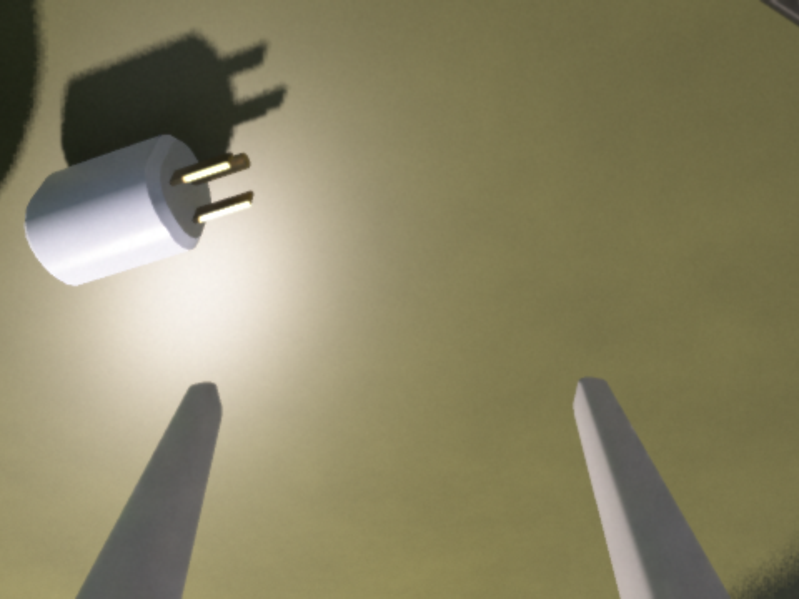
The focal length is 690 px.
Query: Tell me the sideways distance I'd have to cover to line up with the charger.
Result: left: 0.070 metres
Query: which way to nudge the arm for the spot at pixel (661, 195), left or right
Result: right
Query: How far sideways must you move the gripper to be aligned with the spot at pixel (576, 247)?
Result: right: 0.063 metres
